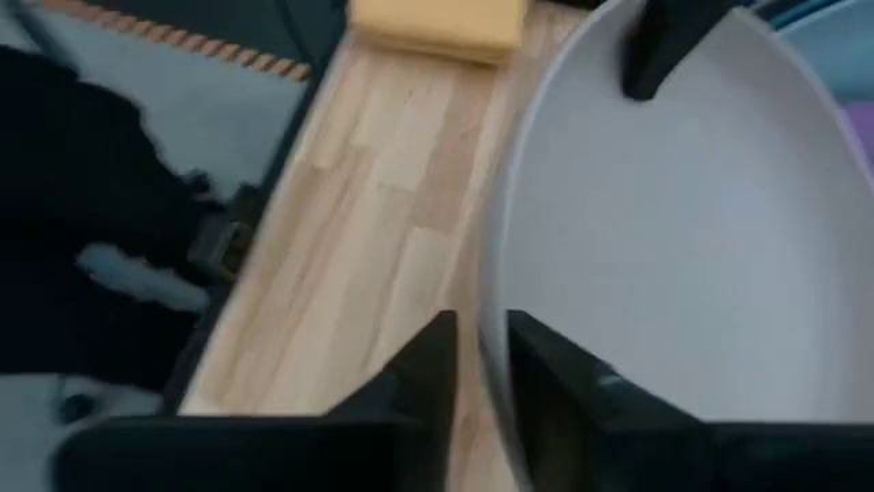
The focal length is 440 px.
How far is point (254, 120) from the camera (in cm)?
132.8
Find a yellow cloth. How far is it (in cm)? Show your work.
Position in the image: (469, 29)
Endpoints: (358, 32), (520, 32)
Apparent size = 520 - 358 = 162 px
True size ≈ 17.9 cm
Distance = focal length × true size / apparent size = 440 × 17.9 / 162 = 48.6 cm
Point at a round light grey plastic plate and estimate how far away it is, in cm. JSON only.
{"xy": [680, 239], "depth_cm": 15.7}
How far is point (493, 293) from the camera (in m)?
0.095
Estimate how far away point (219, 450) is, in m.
0.035
